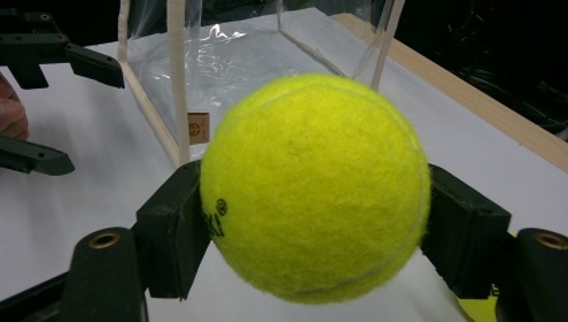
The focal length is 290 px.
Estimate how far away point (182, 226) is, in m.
0.07
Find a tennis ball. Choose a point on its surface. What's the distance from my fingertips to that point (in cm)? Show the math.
Where the fingertips would meet: at (306, 177), depth: about 11.2 cm
Tennis ball: at (314, 188), depth: about 6.3 cm
Forward = object depth - fingertip depth = 6.3 - 11.2 = -4.9 cm
Right of the fingertips: about -0.2 cm
Down from the fingertips: about -0.1 cm
Straight-line distance = sqrt(forward^2 + right^2 + down^2) = sqrt((-4.9)^2 + (-0.2)^2 + (-0.1)^2) = 4.9 cm
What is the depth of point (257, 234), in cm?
6.7
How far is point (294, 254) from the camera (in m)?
0.07
